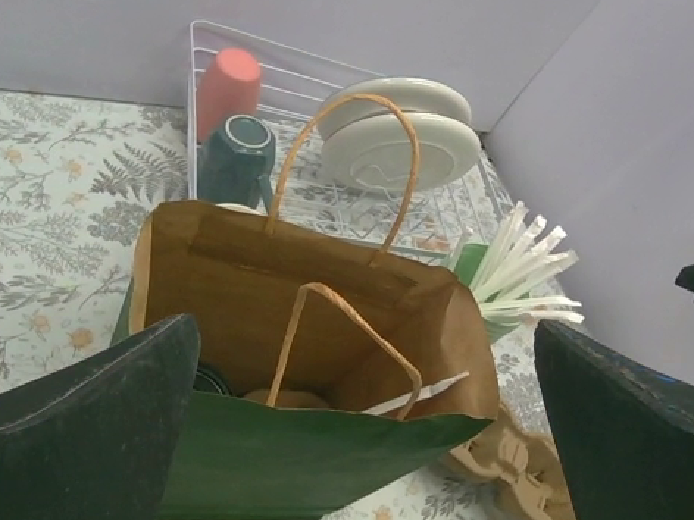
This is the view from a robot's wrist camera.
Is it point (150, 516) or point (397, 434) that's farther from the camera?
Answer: Point (397, 434).
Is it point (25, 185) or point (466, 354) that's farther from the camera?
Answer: Point (25, 185).
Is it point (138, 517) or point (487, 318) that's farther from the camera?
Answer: Point (487, 318).
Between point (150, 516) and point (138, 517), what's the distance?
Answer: 0.7 cm.
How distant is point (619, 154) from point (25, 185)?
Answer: 80.5 cm.
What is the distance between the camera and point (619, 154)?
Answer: 87.3 cm.
